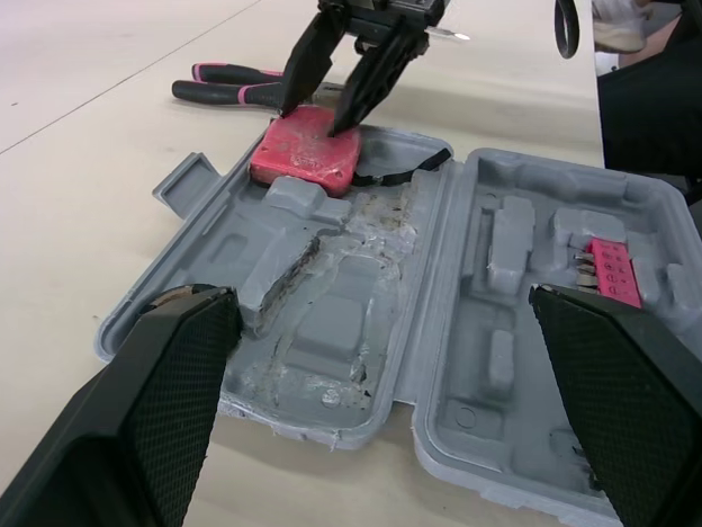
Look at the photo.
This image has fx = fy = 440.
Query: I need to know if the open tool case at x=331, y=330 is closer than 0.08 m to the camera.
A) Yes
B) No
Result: B
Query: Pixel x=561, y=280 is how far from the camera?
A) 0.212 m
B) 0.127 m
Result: A
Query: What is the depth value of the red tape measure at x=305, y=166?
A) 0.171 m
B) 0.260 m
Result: B
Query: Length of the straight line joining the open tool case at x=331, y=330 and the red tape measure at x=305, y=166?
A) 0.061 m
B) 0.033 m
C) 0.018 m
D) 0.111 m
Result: D
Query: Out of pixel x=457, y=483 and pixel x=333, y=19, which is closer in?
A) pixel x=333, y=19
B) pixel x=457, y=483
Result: B
